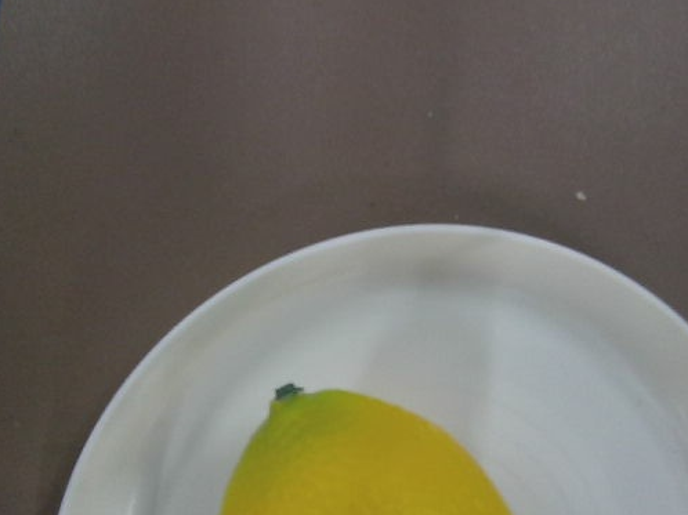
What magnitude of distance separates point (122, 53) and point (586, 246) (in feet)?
0.44

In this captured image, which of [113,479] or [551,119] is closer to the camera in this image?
[113,479]

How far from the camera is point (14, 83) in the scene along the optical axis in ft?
0.55

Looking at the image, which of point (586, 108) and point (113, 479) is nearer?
point (113, 479)

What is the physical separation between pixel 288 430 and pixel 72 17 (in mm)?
120

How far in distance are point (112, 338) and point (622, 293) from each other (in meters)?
0.13

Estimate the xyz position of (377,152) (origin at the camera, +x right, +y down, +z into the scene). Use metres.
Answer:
(0.009, -0.028, 0.174)

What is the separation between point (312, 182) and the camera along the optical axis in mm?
173

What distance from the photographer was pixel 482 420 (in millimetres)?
171

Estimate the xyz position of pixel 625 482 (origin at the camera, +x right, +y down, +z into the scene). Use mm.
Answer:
(76, 61, 171)

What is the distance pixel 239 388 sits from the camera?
0.17 meters

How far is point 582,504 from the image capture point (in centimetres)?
17.1

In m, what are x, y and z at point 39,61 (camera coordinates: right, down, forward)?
(-0.079, -0.051, 0.169)

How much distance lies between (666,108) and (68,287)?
17.0cm

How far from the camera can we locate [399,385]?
17.0cm

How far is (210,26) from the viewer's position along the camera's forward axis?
0.564 feet

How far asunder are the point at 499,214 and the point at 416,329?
0.128ft

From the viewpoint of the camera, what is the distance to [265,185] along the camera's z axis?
0.17 meters

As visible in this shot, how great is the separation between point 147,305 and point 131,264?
1.2 centimetres

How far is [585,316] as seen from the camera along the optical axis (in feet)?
0.55
